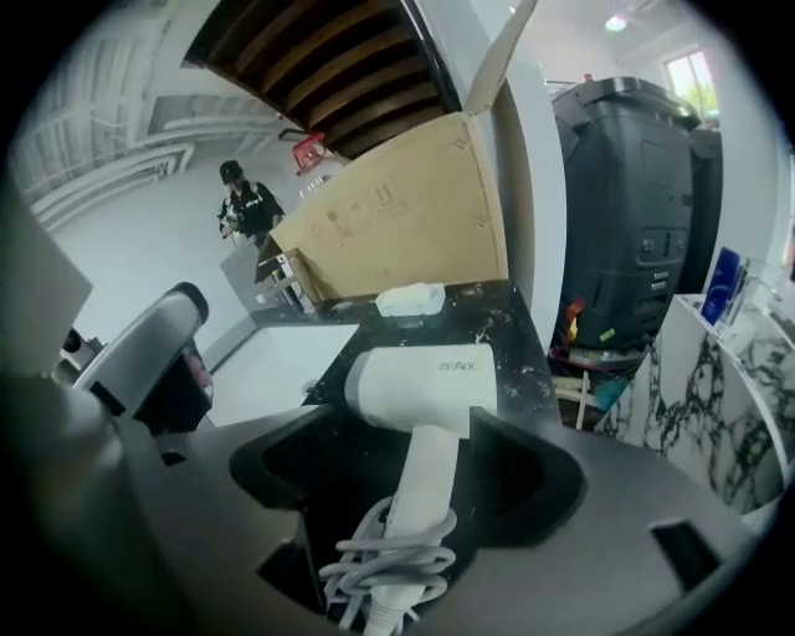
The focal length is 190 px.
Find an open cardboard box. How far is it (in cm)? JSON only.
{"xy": [399, 224], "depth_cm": 32.2}
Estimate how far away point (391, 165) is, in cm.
25.0
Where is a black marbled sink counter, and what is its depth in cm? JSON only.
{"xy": [509, 329], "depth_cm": 22.9}
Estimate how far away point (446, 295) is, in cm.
35.3
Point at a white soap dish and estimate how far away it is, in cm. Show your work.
Location: (409, 298)
Edge pixels: (375, 299), (444, 299)
Size in the image = 444 - 375 = 69 px
Physical size ~ 13.0 cm
Distance = focal length * physical size / size in the image = 190 * 13.0 / 69 = 35.8 cm
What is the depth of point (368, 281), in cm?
44.4
